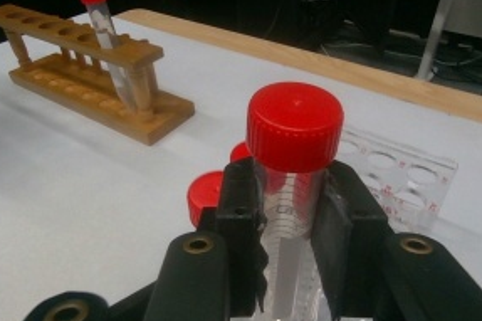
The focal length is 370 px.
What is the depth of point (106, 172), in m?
0.321
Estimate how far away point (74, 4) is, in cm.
135.4
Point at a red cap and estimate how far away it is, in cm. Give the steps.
Position in the image: (296, 115)
Endpoints: (247, 127), (341, 127)
Apparent span = 341 − 247 = 94 px
Real span ≈ 1.7 cm
Distance = focal length × real span / apparent span = 370 × 1.7 / 94 = 6.7 cm
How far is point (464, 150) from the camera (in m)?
0.334
